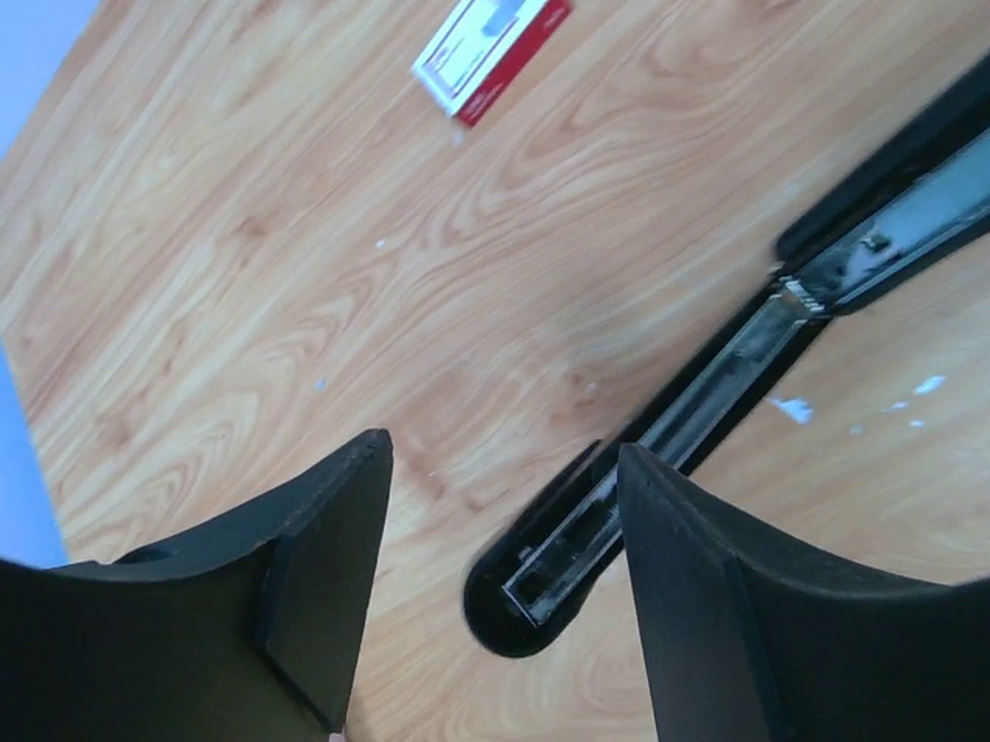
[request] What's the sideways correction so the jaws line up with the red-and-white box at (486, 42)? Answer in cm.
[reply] 1.2 left
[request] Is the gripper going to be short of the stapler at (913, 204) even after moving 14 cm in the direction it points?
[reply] no
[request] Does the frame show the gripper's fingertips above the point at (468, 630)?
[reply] yes
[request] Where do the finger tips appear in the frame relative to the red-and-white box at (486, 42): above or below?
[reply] below
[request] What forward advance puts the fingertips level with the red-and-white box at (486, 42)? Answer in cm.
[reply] 19.9
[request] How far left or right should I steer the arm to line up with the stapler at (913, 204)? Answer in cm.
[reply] 12.8 right
